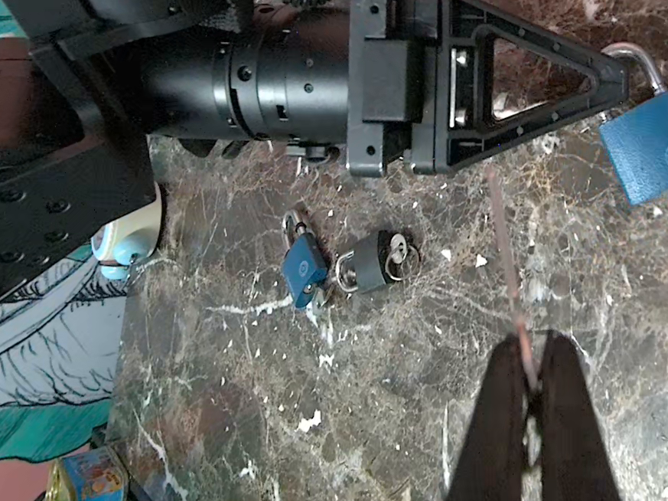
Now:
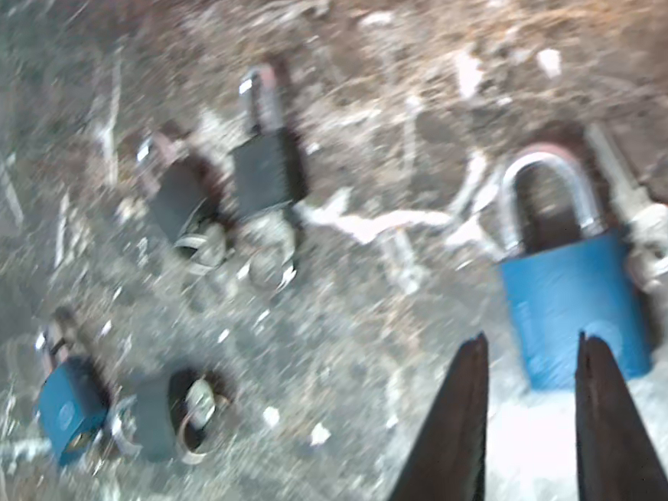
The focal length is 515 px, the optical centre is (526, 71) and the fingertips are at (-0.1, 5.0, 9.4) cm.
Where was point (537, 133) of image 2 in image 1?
[635, 37]
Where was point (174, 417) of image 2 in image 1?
[381, 257]
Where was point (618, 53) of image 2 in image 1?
out of view
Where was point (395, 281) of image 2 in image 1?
[537, 148]
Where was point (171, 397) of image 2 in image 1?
[379, 244]
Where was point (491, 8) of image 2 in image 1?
out of view
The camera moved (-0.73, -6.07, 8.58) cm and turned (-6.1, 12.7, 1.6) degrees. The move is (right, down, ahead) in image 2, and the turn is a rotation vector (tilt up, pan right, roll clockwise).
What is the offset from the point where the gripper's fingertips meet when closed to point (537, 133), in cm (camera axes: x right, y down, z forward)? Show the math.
Same point in image 1: (635, 37)
Lens distortion: small
With the camera's turn undone = (635, 37) rotated by (6.1, -12.7, -1.6) degrees = (518, -19)
Parallax in y = -19 - 133 = -152 px
Pixels from centre = -19 - 71 = -90 px
Depth = (focal length · move down - pixels from centre · move ahead) / parallax = (515 · (-6.07) - (-90) · 8.58) / (-152) = (-3126.05 - (-772.2)) / (-152) = -2353.85 / (-152) = 15.5 cm
Right of the camera ≈ 0.3 cm
Down from the camera ≈ 1.7 cm
Offset = (right, down, depth) - fingertips = (0.3, 1.7, 15.5) - (-0.1, 5.0, 9.4) = (0.4, -3.3, 6.1) cm
Between the fingers? no
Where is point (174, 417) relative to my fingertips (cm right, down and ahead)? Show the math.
Same point in image 1: (381, 257)
Lens distortion: small
With the camera's turn undone = (381, 257) rotated by (6.1, -12.7, -1.6) degrees = (260, 217)
Parallax in y = 217 - 417 = -200 px
Pixels from centre = 217 - 71 = 146 px
Depth = (focal length · move down - pixels from centre · move ahead) / parallax = (515 · (-6.07) - 146 · 8.58) / (-200) = (-3126.05 - 1252.68) / (-200) = -4378.73 / (-200) = 21.9 cm
Right of the camera ≈ -15.1 cm
Down from the camera ≈ 13.8 cm
Offset = (right, down, depth) - fingertips = (-15.1, 13.8, 21.9) - (-0.1, 5.0, 9.4) = (-15.0, 8.8, 12.5) cm
Between the fingers? no
